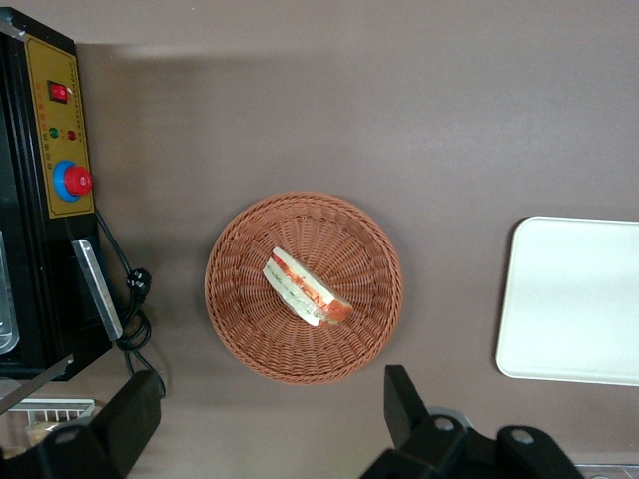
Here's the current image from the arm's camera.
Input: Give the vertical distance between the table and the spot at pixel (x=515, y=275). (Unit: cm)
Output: 0.0 cm
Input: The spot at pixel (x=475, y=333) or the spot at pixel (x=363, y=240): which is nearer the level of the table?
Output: The spot at pixel (x=475, y=333)
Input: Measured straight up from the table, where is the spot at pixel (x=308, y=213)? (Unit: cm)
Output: 2.4 cm
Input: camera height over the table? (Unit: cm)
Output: 60.8 cm
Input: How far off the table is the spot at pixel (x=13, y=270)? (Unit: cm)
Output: 15.7 cm
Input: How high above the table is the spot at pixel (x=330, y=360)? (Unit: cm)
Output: 3.9 cm
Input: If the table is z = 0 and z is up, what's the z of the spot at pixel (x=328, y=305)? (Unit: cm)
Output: 9.6 cm
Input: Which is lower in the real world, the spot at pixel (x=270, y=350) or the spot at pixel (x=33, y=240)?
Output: The spot at pixel (x=270, y=350)
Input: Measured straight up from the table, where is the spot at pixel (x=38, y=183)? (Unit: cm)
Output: 13.0 cm
